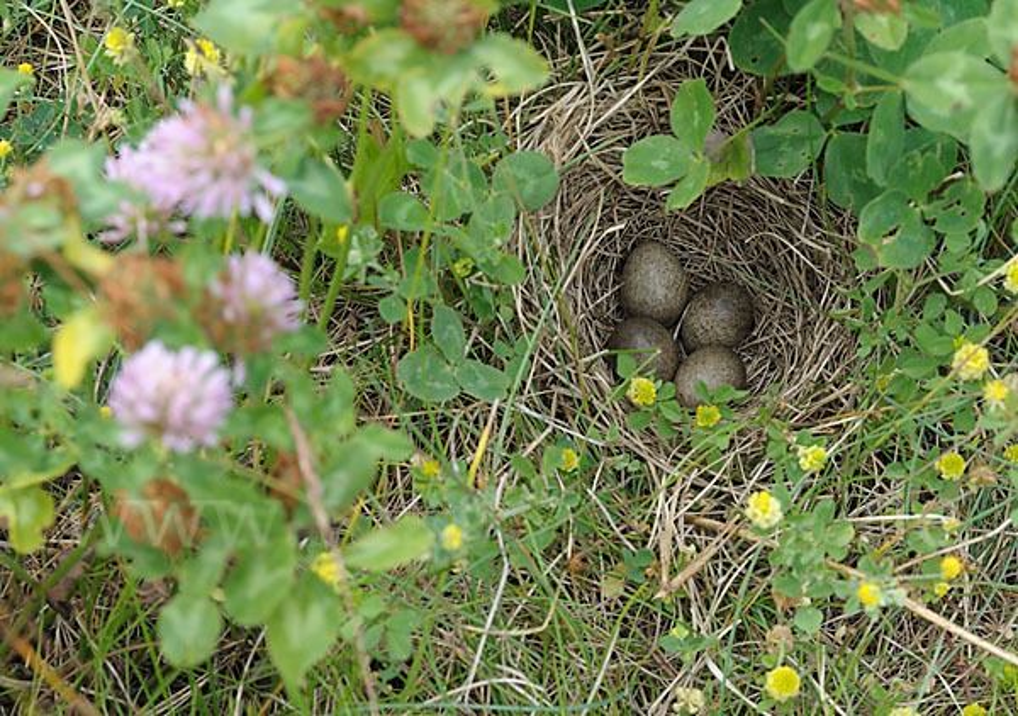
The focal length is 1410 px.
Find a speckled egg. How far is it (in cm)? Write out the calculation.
Location: (654, 284)
Endpoints: (645, 241), (662, 324)
Size in pixels = sqrt((662 - 645)^2 + (324 - 241)^2) = 85 px
True size ≈ 2.2 cm
Depth = focal length * true size / size in pixels = 1410 * 2.2 / 85 = 36.5 cm
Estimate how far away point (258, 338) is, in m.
0.211
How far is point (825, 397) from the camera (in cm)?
33.5
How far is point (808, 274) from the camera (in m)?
0.353
